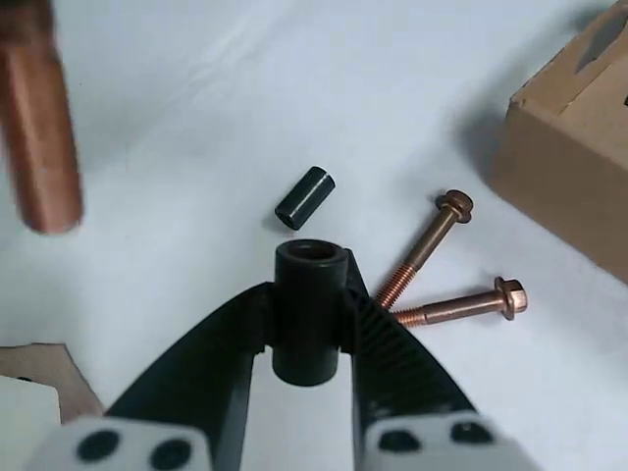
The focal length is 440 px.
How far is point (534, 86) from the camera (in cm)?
19.8
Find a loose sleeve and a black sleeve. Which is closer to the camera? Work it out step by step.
Loose sleeve: at (305, 196), depth ≈ 24.0 cm
Black sleeve: at (311, 268), depth ≈ 11.9 cm
Compare the depths: 11.9 < 24.0
Closer to the camera: black sleeve
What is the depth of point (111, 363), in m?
0.223
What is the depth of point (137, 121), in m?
0.298
